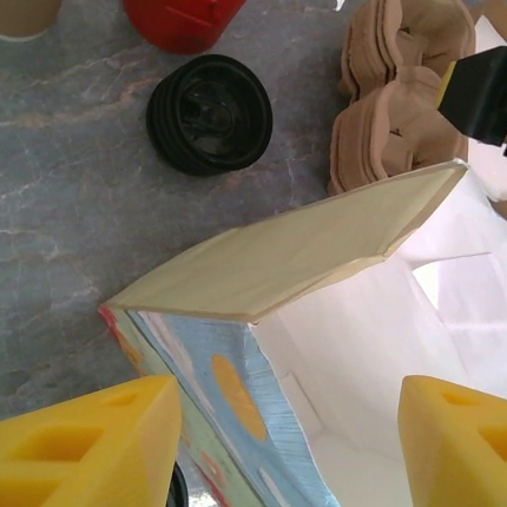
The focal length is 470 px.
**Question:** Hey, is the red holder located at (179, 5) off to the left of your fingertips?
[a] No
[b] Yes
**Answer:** [b] Yes

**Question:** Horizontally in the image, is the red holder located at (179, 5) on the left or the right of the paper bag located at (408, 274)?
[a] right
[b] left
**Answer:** [b] left

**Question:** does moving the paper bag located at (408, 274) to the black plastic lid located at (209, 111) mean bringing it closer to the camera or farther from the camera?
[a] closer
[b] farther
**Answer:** [b] farther

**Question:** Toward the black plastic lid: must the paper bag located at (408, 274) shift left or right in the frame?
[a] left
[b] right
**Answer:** [a] left

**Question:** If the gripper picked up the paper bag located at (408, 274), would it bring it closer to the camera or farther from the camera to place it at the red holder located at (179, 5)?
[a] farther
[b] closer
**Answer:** [a] farther

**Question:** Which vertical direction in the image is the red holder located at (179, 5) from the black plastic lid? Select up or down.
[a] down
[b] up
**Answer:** [b] up

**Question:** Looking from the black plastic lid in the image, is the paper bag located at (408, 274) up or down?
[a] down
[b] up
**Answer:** [a] down

